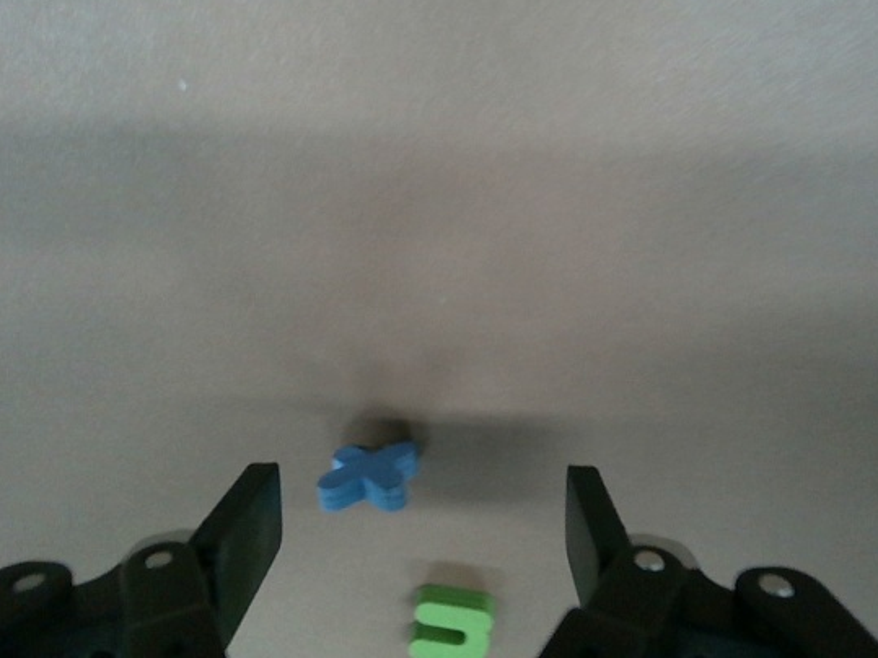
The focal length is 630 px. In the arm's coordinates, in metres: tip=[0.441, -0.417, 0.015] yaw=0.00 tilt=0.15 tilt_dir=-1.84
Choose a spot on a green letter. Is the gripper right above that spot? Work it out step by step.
Green letter: pixel (450, 616)
Spot straight below the gripper: (429, 465)
Offset right in the picture: about 0.006 m
Offset up in the picture: about -0.047 m
Picture right, in the arm's axes = (cos(yaw), sin(yaw)) = (cos(0.00), sin(0.00)) = (1.000, 0.000)
Picture up, in the arm's axes = (-sin(yaw), cos(yaw)) = (0.000, 1.000)
Move = offset right * picture right + offset up * picture up = 0.006 * (1.000, 0.000) + (-0.047) * (0.000, 1.000) = (0.006, -0.047) m
New position = tip + move = (0.441, -0.417) + (0.006, -0.047) = (0.447, -0.464) m
Length of the move = sqrt(0.006^2 + (-0.047)^2) = 0.047 m
Lined up (within 0.02 m)? 0.047 >= 0.02, so no
